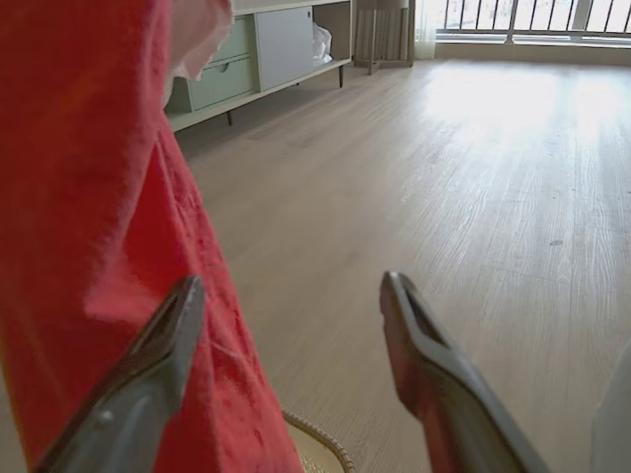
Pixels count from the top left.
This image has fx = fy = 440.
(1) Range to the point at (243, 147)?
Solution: 1790 millimetres
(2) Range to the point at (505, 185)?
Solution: 1394 millimetres
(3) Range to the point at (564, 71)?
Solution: 2737 millimetres
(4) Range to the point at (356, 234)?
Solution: 1169 millimetres
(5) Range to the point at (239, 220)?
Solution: 1253 millimetres
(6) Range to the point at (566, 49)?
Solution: 2958 millimetres
